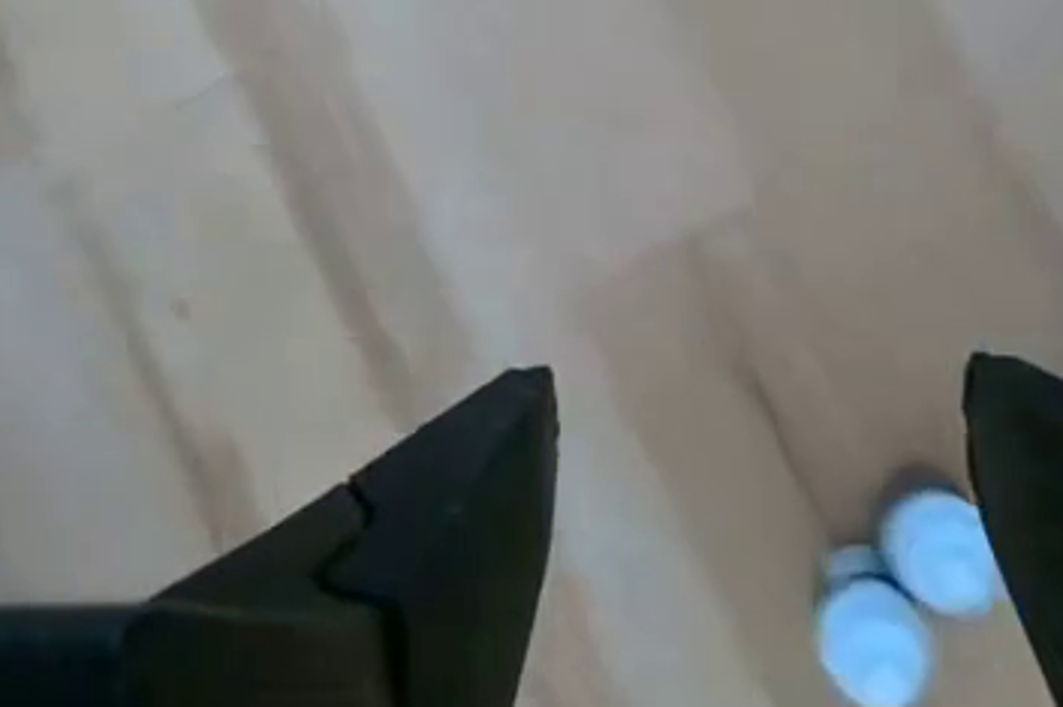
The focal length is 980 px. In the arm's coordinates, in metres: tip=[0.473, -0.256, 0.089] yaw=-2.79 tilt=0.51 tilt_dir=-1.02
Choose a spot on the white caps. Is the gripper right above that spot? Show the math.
White caps: at (941, 552)
Spot straight below the gripper: (764, 374)
Gap right in the image ≈ 0.027 m
Gap up in the image ≈ -0.026 m
Image right, in the arm's axes = (cos(yaw), sin(yaw)) = (cos(-2.79), sin(-2.79)) = (-0.939, -0.344)
Image up, in the arm's axes = (-sin(yaw), cos(yaw)) = (0.344, -0.939)
Move = gap right × image right + gap up × image up = 0.027 × (-0.939, -0.344) + (-0.026) × (0.344, -0.939) = (-0.034, 0.015) m
New position = tip + move = (0.473, -0.256) + (-0.034, 0.015) = (0.439, -0.241) m
Distance to move = √((-0.034)² + 0.015²) = 0.037 m
Lined up (within 0.02 m)? 0.037 ≥ 0.02, so no
